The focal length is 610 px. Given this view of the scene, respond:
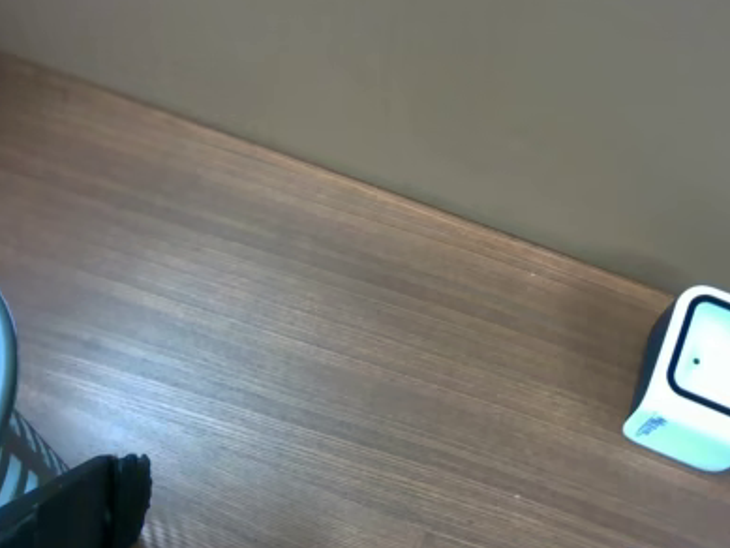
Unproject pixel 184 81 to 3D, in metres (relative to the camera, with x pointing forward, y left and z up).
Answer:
(0.616, 0.173, 0.188)

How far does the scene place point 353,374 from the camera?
0.51 meters

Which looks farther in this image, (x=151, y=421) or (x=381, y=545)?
(x=151, y=421)

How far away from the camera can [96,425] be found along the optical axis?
1.599 ft

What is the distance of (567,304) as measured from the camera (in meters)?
0.55

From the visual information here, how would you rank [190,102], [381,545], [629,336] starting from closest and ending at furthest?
1. [381,545]
2. [629,336]
3. [190,102]

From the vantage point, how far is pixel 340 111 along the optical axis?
0.56 m

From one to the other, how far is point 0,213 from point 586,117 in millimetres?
519

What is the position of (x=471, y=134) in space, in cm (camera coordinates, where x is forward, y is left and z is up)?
(51.4, -9.3, 12.0)

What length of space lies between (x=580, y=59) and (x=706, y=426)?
11.32 inches

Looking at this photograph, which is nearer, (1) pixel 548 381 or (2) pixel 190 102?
(1) pixel 548 381

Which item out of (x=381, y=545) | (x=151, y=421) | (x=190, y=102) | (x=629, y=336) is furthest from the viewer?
(x=190, y=102)

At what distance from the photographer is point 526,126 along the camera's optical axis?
482mm

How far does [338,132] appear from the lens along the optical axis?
58.2cm

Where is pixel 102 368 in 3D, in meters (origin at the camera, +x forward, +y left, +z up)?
(0.511, 0.207, -0.075)

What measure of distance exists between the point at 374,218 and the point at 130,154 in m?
0.25

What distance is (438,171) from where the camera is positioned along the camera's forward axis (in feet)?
1.86

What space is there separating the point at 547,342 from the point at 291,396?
0.739 ft

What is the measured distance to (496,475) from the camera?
46.8 centimetres

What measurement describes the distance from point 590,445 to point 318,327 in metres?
0.25

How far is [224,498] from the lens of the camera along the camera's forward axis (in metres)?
0.46

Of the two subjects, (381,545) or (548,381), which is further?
(548,381)

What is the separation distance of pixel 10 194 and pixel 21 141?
66 mm
